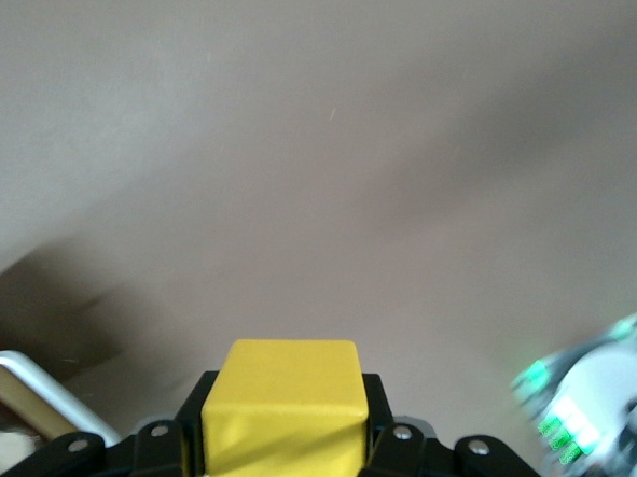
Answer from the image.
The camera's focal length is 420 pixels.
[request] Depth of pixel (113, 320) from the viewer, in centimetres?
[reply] Seen from the camera, pixel (113, 320) lies at a depth of 56.6 cm.
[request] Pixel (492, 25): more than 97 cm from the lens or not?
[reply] nope
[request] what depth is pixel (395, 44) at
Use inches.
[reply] The camera is separated from pixel (395, 44) by 17.6 in.
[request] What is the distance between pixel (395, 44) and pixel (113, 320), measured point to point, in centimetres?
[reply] The actual distance between pixel (395, 44) and pixel (113, 320) is close to 49.7 cm.
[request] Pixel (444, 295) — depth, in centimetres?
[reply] The camera is separated from pixel (444, 295) by 56.7 cm.
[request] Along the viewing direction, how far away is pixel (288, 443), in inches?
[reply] From the viewpoint of this photo, pixel (288, 443) is 5.0 in away.
